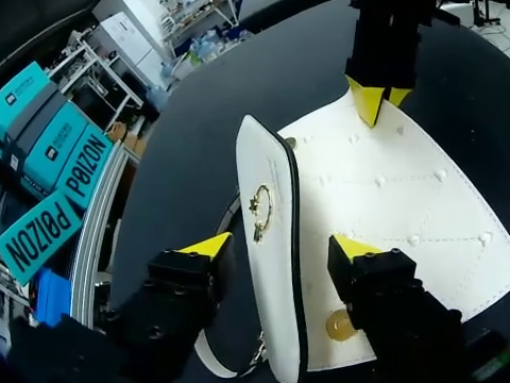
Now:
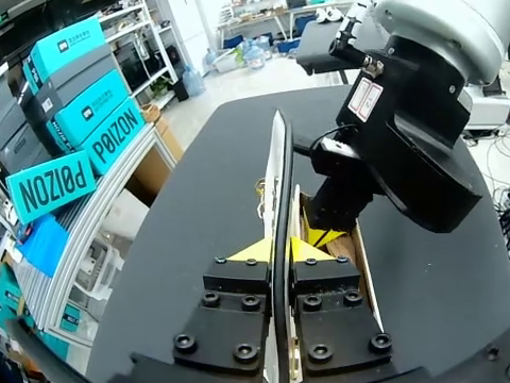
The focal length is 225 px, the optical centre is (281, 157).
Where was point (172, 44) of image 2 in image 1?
[126, 71]
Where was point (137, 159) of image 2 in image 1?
[115, 180]
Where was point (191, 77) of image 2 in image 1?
[155, 93]
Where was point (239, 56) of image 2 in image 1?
[194, 58]
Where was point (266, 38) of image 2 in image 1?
[213, 31]
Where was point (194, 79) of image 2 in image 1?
[158, 94]
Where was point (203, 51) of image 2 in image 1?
[158, 67]
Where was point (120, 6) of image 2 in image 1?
[64, 55]
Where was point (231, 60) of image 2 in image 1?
[187, 64]
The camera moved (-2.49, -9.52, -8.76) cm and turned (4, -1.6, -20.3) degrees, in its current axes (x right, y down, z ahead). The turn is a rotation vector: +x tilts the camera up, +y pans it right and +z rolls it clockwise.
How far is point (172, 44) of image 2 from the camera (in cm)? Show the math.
Match in image 1: (126, 71)
Lens distortion: too large to triangulate
Depth ≈ 332.9 cm
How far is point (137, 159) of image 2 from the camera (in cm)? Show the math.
Match in image 1: (115, 180)
Lens distortion: too large to triangulate
Depth ≈ 79.9 cm
